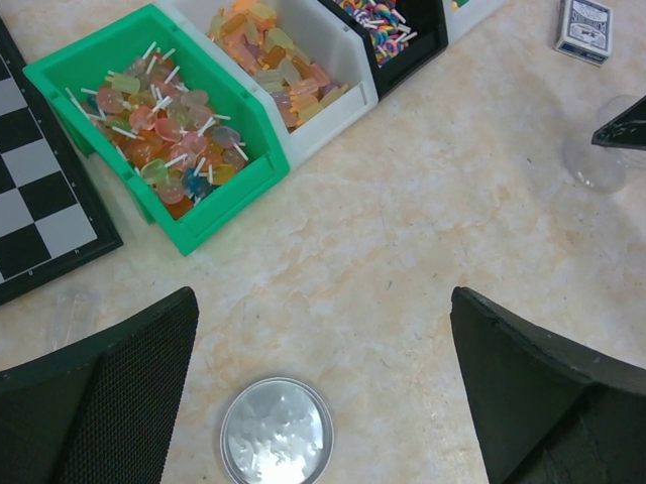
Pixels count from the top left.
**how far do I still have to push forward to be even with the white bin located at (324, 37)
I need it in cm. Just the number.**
33.6

